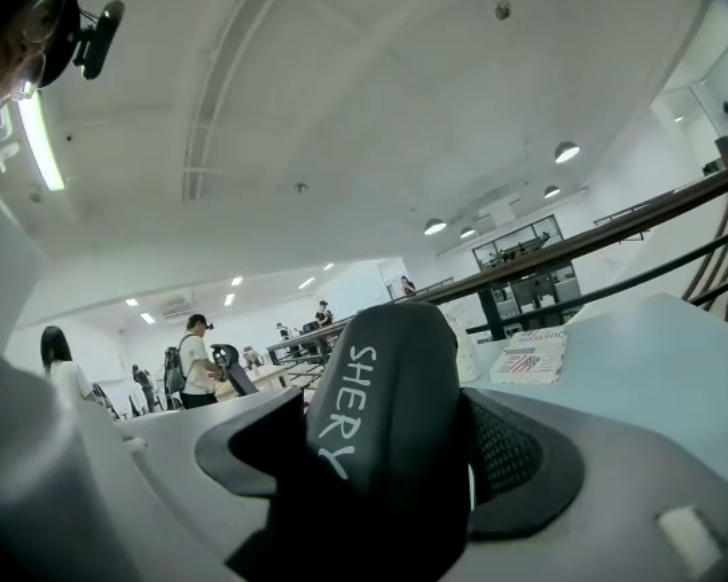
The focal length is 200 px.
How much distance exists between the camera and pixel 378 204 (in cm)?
469.7

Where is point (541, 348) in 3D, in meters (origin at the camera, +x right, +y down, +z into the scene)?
(0.465, 0.155, 0.413)

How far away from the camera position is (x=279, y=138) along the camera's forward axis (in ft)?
7.537

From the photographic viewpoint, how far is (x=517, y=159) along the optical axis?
3774 millimetres

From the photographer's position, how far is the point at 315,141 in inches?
100.93

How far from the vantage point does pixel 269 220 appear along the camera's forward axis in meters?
3.229

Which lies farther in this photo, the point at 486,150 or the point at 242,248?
the point at 486,150

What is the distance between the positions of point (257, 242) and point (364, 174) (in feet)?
7.670

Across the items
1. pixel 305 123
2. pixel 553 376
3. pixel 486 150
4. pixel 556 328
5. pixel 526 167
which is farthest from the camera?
pixel 526 167

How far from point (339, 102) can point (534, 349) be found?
3.144 metres

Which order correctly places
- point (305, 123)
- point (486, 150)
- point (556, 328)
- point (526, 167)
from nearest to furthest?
point (556, 328) → point (305, 123) → point (486, 150) → point (526, 167)

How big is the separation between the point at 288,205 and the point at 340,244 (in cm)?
129.0

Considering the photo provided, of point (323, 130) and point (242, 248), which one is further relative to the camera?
point (242, 248)

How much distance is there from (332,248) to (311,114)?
2397 millimetres

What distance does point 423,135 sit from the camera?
115.62 inches

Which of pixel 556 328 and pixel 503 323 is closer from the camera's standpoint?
pixel 556 328

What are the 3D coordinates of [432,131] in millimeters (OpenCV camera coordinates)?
(1154, -2793, 2865)

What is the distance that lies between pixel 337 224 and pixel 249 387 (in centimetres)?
361.4

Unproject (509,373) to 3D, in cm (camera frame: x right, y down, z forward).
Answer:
(35.2, 20.6, 40.6)

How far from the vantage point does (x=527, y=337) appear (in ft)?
1.658

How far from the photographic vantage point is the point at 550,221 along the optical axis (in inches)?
175.73

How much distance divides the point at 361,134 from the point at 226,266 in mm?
2878

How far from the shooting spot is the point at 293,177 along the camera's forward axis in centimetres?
312.8
